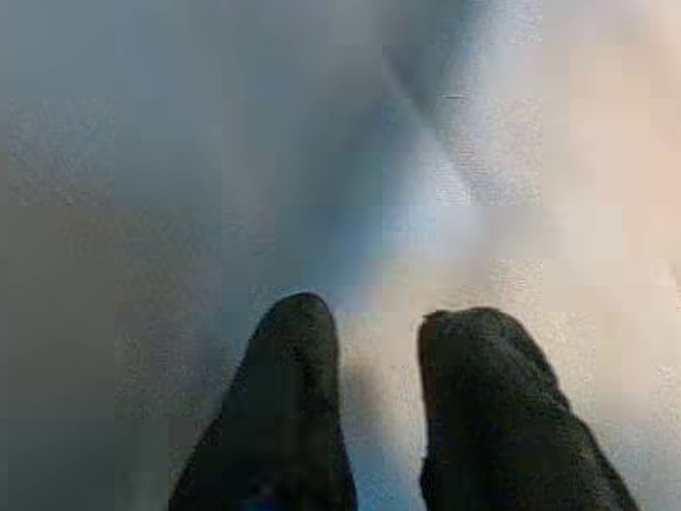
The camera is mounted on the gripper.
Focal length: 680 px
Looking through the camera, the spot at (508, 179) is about 14.1 centimetres away.
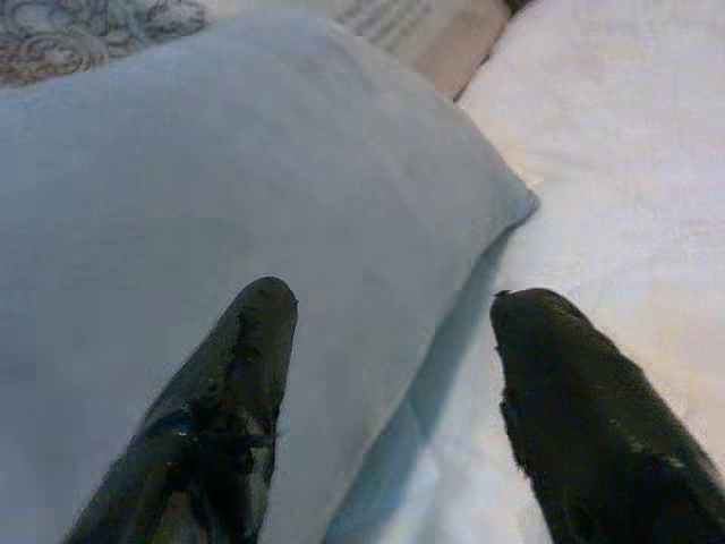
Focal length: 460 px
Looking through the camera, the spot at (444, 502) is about 21.6 centimetres away.
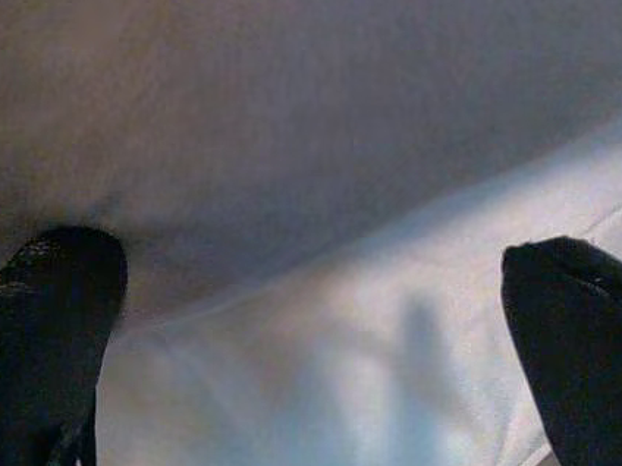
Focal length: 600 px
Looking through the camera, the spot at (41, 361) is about 6.6 centimetres away.
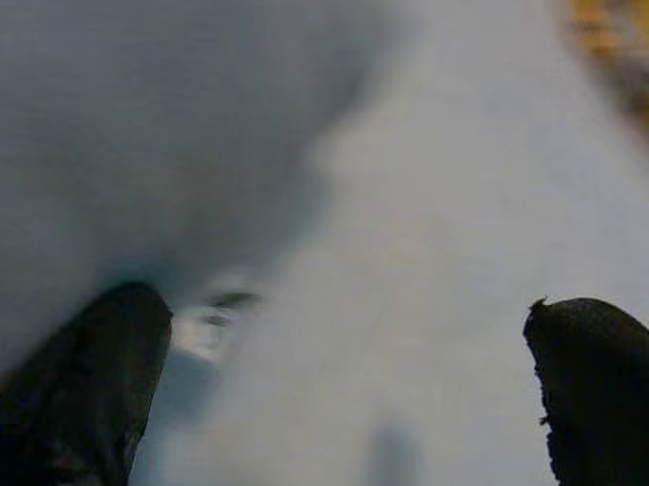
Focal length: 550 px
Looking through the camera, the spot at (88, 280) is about 8.0 centimetres away.
